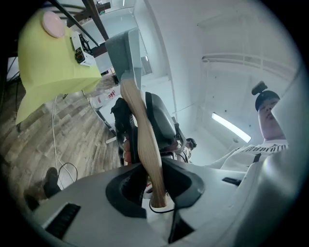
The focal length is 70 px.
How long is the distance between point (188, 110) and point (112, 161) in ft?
9.872

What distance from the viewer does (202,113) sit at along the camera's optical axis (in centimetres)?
275.0

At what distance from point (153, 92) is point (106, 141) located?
1894 millimetres

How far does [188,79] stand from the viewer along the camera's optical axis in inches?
79.10

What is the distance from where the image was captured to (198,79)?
2.089 m

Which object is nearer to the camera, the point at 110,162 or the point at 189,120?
the point at 110,162

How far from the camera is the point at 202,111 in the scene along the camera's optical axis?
8.964ft

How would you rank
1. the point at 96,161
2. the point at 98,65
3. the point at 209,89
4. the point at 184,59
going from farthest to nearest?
1. the point at 98,65
2. the point at 209,89
3. the point at 184,59
4. the point at 96,161

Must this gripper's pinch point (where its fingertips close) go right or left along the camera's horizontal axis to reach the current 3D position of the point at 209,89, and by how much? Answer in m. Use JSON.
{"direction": "right", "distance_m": 1.926}

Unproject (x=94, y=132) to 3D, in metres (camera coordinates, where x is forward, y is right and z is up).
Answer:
(1.356, -1.348, -0.210)

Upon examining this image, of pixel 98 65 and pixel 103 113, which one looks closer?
pixel 103 113

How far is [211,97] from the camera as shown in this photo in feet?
6.970

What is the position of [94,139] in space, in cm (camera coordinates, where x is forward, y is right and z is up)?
(129.2, -128.2, -33.7)

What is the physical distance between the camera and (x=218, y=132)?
2.329 metres

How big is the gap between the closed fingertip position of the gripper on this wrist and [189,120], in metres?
3.286

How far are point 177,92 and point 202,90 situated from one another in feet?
3.544

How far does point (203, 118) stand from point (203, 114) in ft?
0.587

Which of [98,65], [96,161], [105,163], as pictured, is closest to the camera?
[96,161]

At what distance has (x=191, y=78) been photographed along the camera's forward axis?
200.7 cm

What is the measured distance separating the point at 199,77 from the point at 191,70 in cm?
43.8

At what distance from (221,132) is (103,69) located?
19.292ft

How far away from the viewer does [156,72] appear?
3436 millimetres

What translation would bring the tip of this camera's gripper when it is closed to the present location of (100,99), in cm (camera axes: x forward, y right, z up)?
(155.7, -147.3, 70.9)

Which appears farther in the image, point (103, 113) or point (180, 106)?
point (180, 106)

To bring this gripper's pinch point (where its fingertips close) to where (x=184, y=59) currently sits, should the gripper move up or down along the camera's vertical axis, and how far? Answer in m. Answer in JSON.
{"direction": "up", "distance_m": 1.940}

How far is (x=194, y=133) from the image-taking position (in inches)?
132.97

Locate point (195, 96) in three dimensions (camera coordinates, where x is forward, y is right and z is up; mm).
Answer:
(2442, 1538, 1016)
